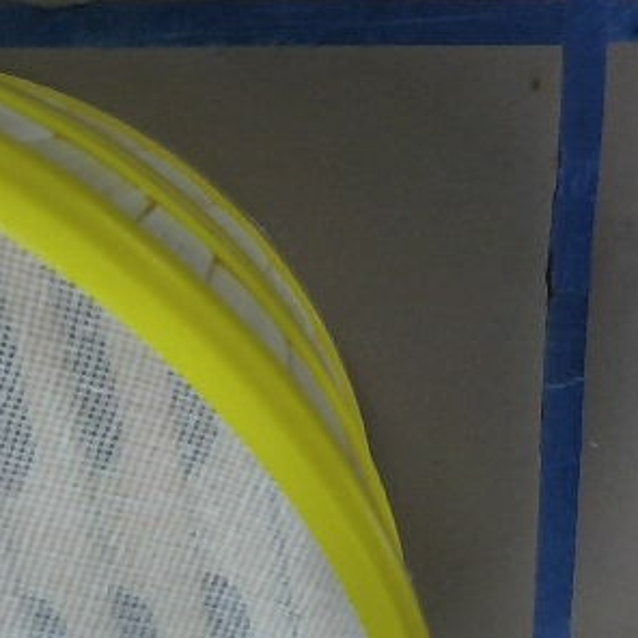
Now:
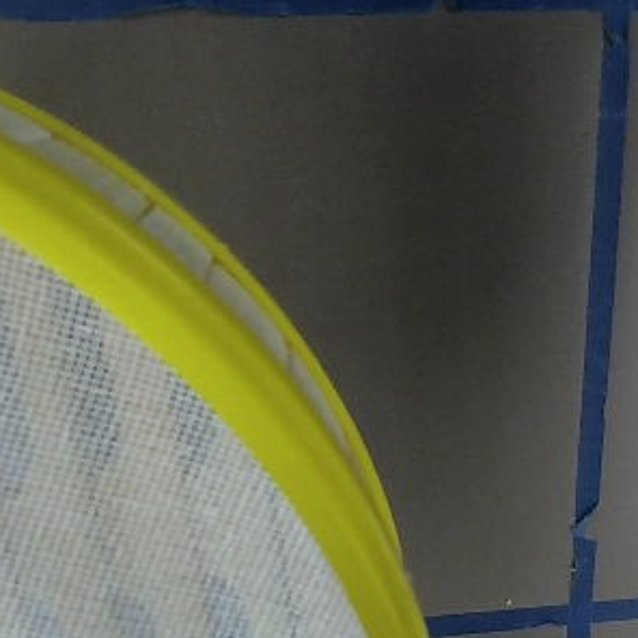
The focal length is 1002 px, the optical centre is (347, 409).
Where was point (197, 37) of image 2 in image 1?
out of view
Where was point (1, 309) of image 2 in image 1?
moved
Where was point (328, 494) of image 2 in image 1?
moved
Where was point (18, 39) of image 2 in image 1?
out of view
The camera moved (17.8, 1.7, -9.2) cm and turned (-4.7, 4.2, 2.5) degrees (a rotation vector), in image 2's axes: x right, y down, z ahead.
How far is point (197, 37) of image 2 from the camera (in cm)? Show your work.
In image 1: out of view, so can't triangulate
Estimated depth ≈ 32.5 cm
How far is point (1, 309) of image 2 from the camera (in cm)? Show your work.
In image 1: it moved, so can't triangulate
Estimated depth ≈ 14.6 cm
